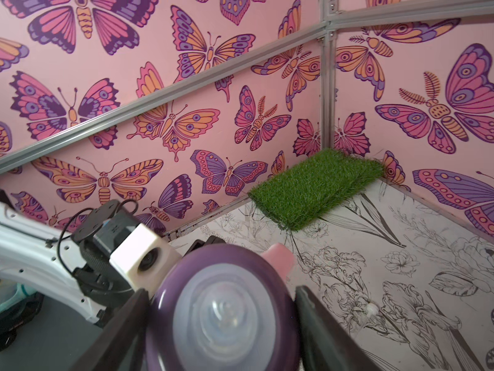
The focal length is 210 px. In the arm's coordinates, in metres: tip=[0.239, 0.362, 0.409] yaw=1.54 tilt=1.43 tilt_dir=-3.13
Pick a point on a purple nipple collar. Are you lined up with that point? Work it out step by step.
Purple nipple collar: at (220, 308)
Spot straight below the gripper: (222, 301)
Gap right in the picture ≈ 0.002 m
Gap up in the picture ≈ -0.007 m
Picture right, in the arm's axes = (cos(yaw), sin(yaw)) = (cos(1.54), sin(1.54)) = (0.031, 1.000)
Picture up, in the arm's axes = (-sin(yaw), cos(yaw)) = (-1.000, 0.031)
Move = gap right × picture right + gap up × picture up = 0.002 × (0.031, 1.000) + (-0.007) × (-1.000, 0.031) = (0.007, 0.002) m
New position = tip + move = (0.239, 0.362) + (0.007, 0.002) = (0.246, 0.364) m
Length of the move = √(0.007² + 0.002²) = 0.007 m
Lined up (within 0.02 m)? 0.007 < 0.02, so yes
